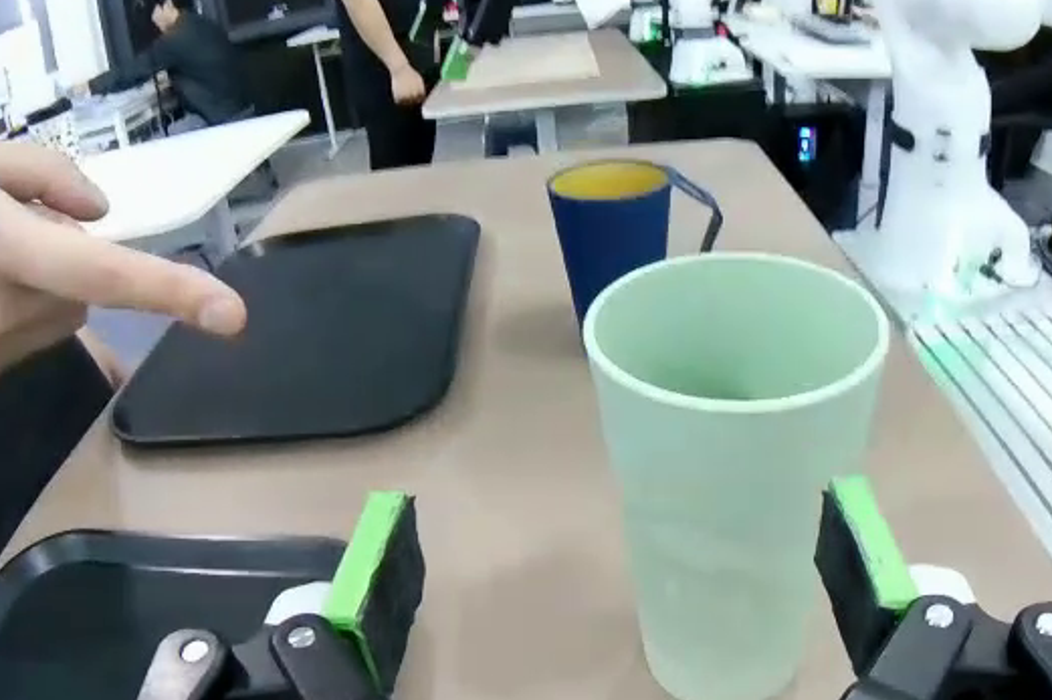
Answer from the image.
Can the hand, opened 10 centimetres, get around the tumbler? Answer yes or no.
Yes

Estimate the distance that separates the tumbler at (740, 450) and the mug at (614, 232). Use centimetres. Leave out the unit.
26.6

